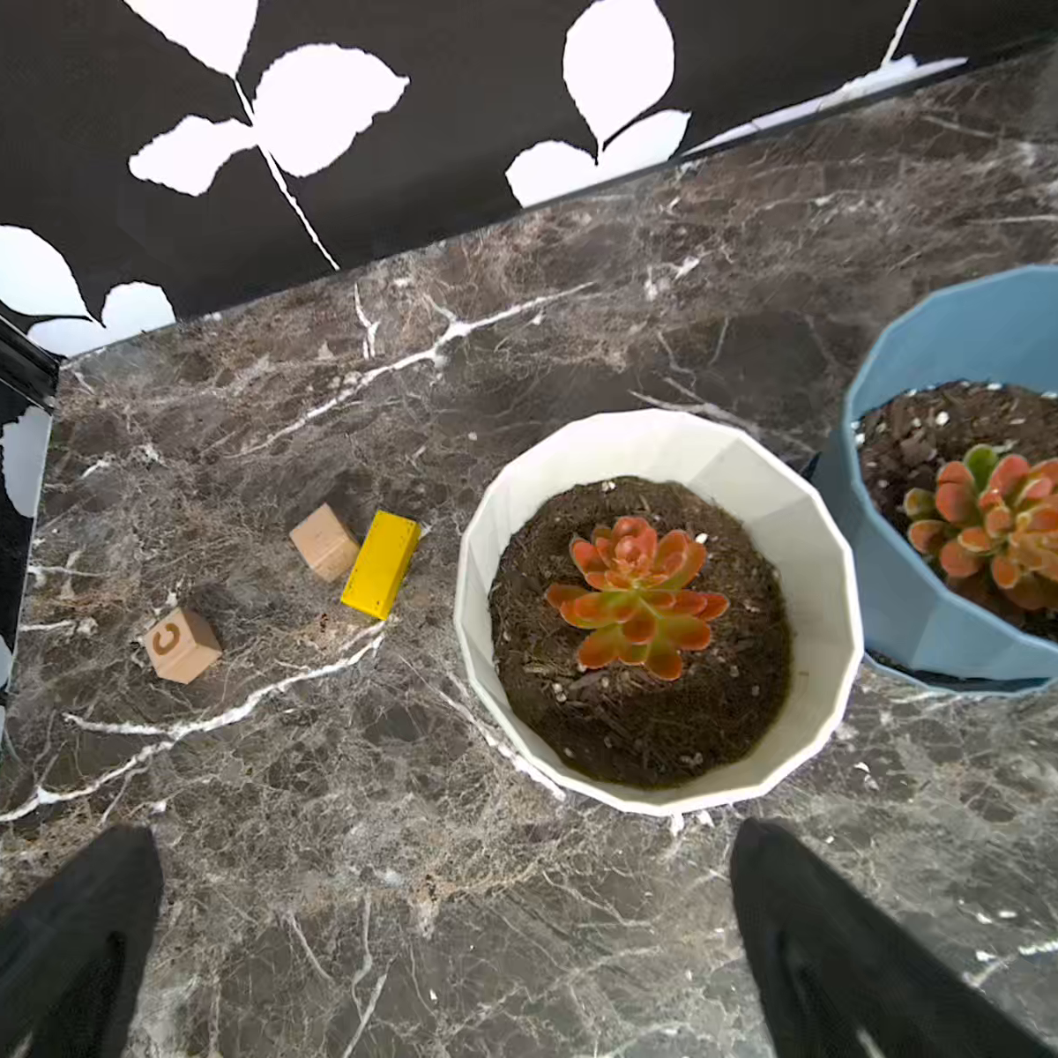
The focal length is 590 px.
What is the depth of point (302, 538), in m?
0.365
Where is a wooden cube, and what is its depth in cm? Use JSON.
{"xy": [178, 645], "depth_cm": 35.8}
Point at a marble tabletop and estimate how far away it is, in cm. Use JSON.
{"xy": [305, 752], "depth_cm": 34.6}
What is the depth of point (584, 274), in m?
0.423
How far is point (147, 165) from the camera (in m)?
0.413
